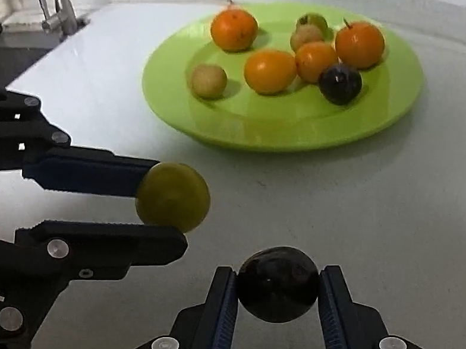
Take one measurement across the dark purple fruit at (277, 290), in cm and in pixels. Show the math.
True span ~ 2.6 cm
Endpoints: (277, 246), (277, 323)
Span in the image = 323 - 246 = 77 px
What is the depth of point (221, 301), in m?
0.099
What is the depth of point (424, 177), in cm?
21.2
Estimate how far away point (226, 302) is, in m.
0.100
